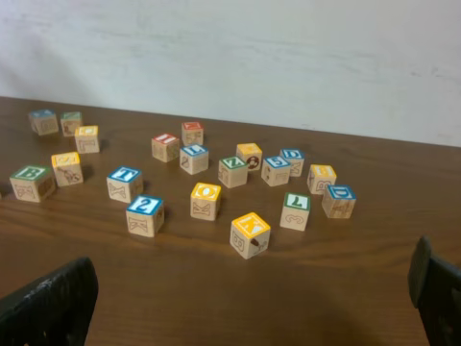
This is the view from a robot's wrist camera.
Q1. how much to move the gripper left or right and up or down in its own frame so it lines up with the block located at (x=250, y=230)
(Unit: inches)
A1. Left: 0.1 inches / down: 4.3 inches.

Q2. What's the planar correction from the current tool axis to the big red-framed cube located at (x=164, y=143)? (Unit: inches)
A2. Left: 5.0 inches / down: 3.1 inches.

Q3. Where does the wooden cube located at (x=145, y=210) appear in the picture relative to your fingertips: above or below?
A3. Above.

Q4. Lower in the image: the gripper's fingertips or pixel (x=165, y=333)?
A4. Pixel (x=165, y=333).

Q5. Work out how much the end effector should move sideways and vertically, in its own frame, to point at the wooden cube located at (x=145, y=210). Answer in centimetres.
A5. Left: 10.9 centimetres / down: 9.7 centimetres.

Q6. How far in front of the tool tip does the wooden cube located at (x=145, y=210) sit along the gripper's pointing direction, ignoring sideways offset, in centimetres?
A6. 20.2 centimetres.

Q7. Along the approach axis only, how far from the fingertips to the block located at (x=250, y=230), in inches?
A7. 7.3 inches.

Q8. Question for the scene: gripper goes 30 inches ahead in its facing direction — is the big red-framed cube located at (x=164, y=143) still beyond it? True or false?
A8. False.

